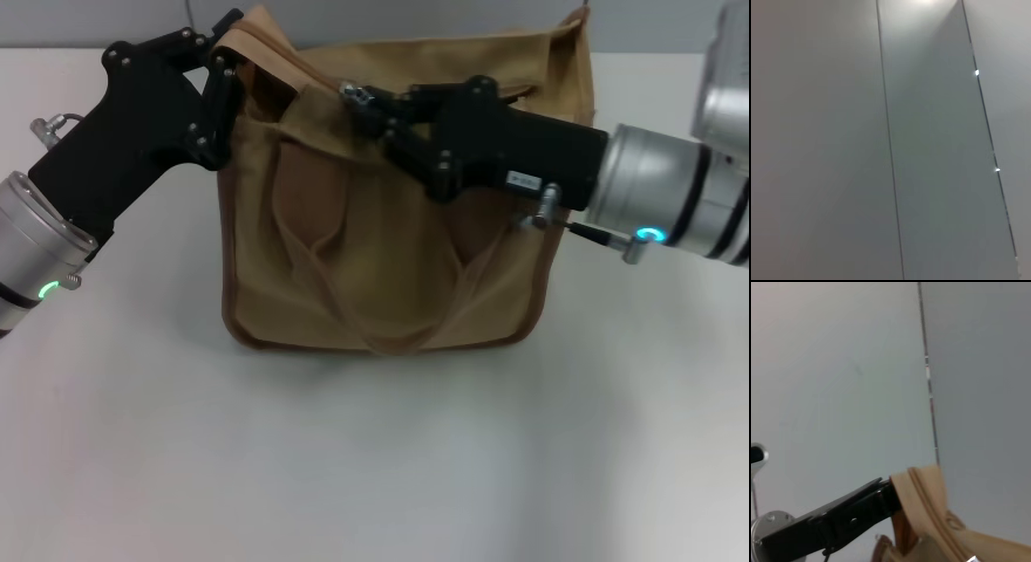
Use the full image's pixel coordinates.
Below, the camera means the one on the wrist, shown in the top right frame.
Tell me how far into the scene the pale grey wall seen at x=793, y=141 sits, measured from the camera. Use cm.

It's about 46.3cm away.

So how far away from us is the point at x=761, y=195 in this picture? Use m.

Around 0.409m.

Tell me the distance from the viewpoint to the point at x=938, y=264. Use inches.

Approximately 24.5in.

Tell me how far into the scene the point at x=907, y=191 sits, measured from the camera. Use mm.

The point at x=907, y=191 sits about 614mm away.

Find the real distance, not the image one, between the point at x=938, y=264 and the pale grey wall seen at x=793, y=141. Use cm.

Close to 33.9cm.

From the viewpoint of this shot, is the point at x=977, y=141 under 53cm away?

No.

